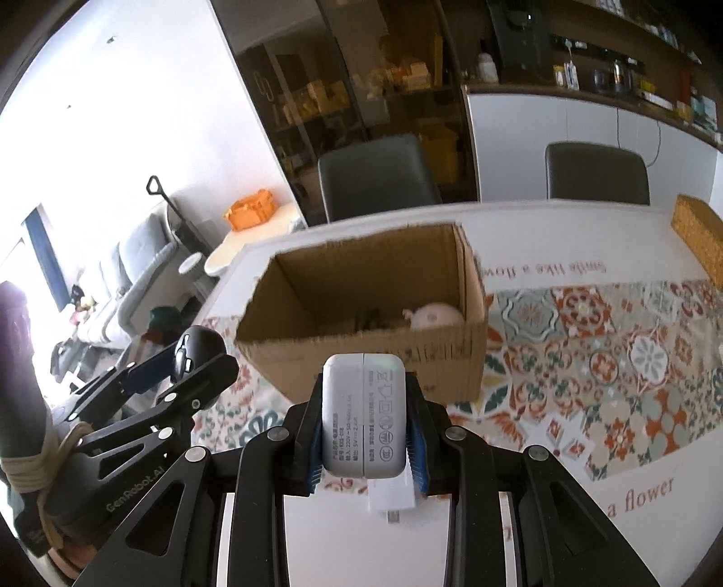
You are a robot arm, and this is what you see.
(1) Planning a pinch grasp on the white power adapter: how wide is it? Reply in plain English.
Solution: Something like 0.03 meters.
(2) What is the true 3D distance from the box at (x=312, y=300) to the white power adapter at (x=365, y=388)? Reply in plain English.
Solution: Roughly 0.32 meters in a straight line.
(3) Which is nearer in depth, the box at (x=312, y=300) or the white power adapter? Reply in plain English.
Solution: The white power adapter is closer to the camera.
